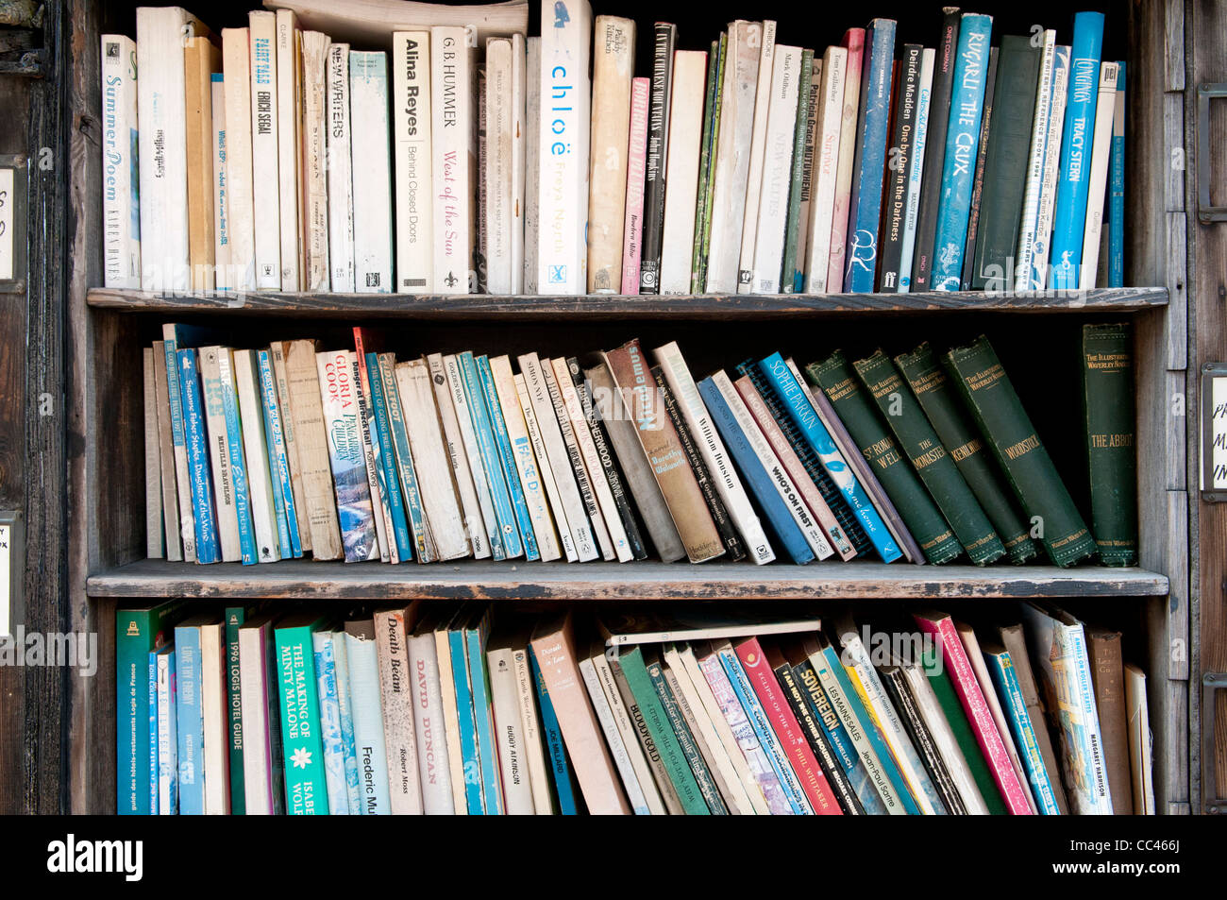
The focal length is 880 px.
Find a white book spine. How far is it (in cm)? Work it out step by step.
Pixel: (163, 146)
Edges: (160, 8), (163, 289)
Size in the image = sqrt((163 - 160)**2 + (289 - 8)**2) = 281 px
Real size ~ 22.9 cm
Depth = focal length * real size / size in the image = 880 * 22.9 / 281 = 71.7 cm
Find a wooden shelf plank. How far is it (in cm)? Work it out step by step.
Pixel: (616, 582)
Edges: (93, 582), (1161, 582)
Size in the image = 1161 - 93 = 1068 px
Real size ~ 85.1 cm
Depth = focal length * real size / size in the image = 880 * 85.1 / 1068 = 70.1 cm
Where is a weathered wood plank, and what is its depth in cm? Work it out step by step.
Pixel: (626, 302)
Edges: (96, 302), (1164, 302)
Size in the image = 1164 - 96 = 1068 px
Real size ~ 85.4 cm
Depth = focal length * real size / size in the image = 880 * 85.4 / 1068 = 70.4 cm
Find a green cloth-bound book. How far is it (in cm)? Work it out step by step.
Pixel: (1112, 442)
Edges: (1104, 327), (1119, 565)
Size in the image = sqrt((1119 - 1104)**2 + (565 - 327)**2) = 238 px
Real size ~ 19.9 cm
Depth = focal length * real size / size in the image = 880 * 19.9 / 238 = 73.6 cm
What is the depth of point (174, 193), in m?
0.72
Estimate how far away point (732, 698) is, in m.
0.72
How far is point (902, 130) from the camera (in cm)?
71.4
